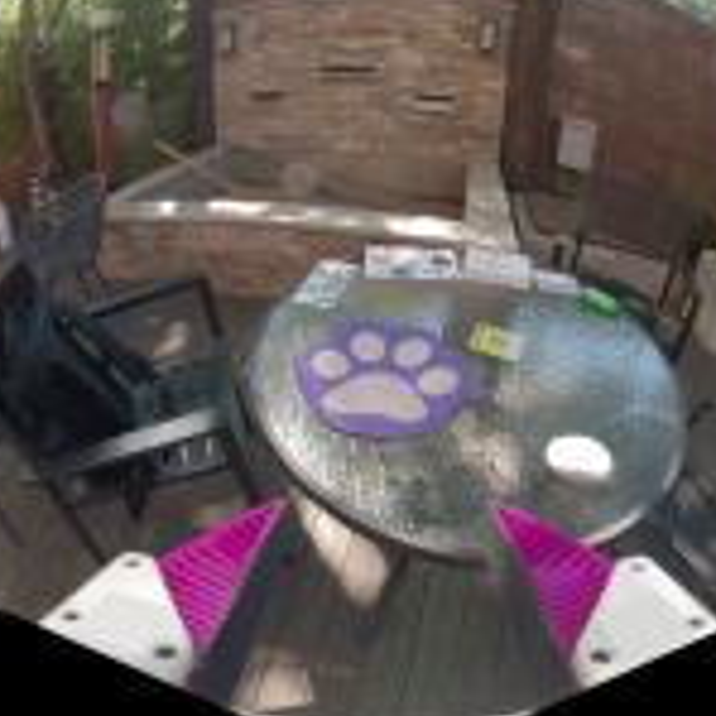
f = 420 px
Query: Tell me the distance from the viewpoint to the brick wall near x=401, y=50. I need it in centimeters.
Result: 267.1 cm.
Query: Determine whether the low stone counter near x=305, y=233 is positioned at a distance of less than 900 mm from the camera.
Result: No.
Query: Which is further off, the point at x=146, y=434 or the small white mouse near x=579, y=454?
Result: The point at x=146, y=434.
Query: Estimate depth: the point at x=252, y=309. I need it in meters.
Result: 2.134 m.
